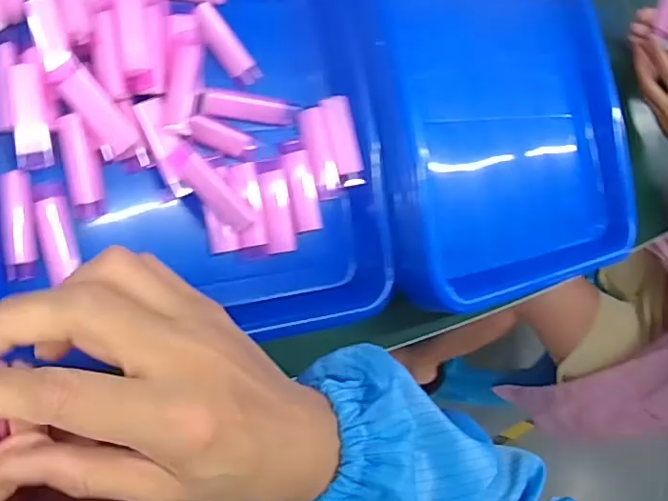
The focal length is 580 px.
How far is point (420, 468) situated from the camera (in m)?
0.26

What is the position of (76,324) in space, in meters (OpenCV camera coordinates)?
(-0.080, 0.025, 0.170)

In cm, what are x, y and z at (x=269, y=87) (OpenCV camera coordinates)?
(-3.8, -10.1, 35.1)

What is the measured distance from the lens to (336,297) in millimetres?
370

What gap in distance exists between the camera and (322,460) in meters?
0.23

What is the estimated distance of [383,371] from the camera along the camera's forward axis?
27.6 cm

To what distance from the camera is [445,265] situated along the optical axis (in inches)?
14.19

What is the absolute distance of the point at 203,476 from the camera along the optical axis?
18.1cm

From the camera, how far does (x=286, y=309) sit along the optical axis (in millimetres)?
361

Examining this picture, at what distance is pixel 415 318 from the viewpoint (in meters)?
0.41

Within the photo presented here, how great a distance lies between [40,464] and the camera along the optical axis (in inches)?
6.72

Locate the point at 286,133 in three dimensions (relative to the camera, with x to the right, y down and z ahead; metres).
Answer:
(-0.029, -0.074, 0.366)
